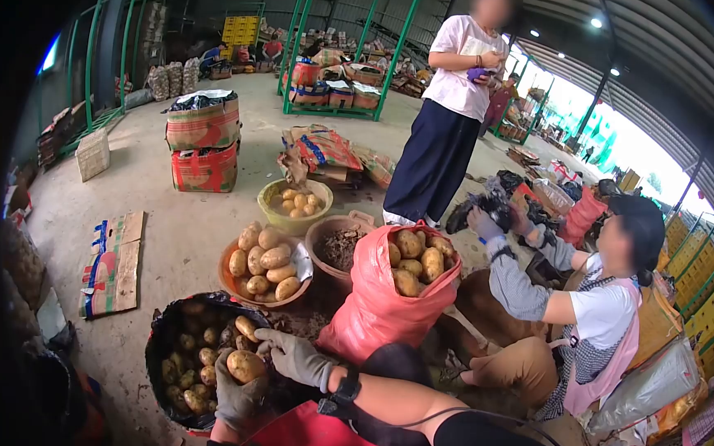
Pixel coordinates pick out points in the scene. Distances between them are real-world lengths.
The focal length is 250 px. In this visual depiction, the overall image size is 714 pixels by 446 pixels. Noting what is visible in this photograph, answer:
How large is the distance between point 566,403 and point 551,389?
151 millimetres

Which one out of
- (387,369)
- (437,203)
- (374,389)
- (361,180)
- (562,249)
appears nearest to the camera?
(374,389)

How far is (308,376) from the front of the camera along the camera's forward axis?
367 mm

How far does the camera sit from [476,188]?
2.365 metres

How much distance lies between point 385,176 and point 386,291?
1197 millimetres

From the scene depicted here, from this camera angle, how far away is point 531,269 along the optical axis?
1.203m

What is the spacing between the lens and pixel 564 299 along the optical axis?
446mm

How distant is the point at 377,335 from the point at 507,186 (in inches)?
95.34

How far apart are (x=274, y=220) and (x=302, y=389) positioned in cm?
81.8

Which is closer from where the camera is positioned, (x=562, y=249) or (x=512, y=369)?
(x=512, y=369)

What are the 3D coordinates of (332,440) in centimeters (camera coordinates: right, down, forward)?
(-7.6, 50.0, 42.6)

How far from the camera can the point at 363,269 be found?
2.026 ft

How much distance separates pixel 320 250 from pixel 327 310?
0.902 feet

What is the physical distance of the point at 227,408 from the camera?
0.300 metres

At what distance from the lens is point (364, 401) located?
1.181 feet

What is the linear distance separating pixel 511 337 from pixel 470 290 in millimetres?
348

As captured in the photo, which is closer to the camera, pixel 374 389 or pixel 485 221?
pixel 374 389

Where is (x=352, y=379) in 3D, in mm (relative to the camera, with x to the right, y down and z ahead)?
(-14, 264, 372)

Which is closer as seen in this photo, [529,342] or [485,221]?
[529,342]

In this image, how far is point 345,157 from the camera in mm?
1611

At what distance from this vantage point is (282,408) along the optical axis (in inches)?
21.29

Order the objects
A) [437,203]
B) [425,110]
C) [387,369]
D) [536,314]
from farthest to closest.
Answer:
1. [437,203]
2. [425,110]
3. [536,314]
4. [387,369]

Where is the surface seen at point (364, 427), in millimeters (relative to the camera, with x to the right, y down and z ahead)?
(2, 422, 400)
